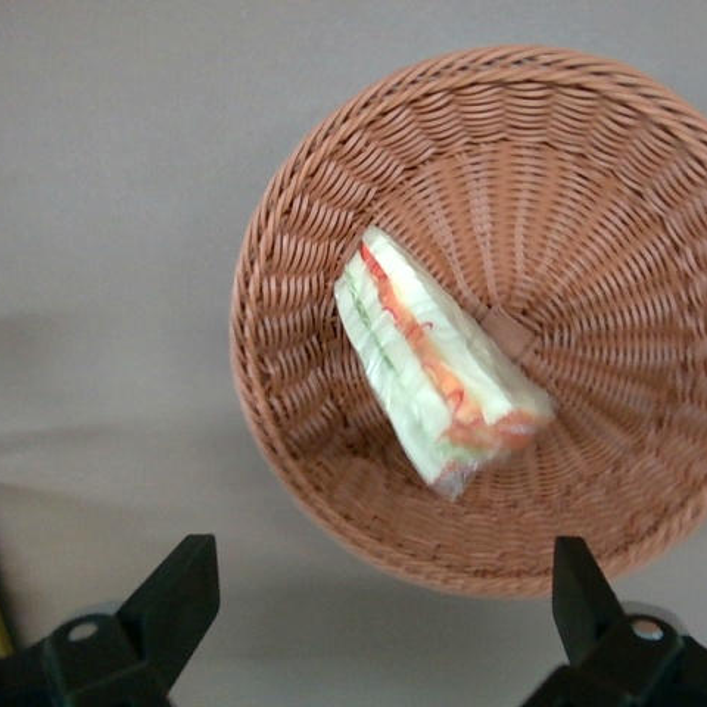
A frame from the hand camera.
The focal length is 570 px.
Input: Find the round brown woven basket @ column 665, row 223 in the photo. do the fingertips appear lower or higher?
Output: Lower.
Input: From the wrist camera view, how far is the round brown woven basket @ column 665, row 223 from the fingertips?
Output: Roughly 24.3 cm.
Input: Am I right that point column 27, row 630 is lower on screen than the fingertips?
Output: Yes.
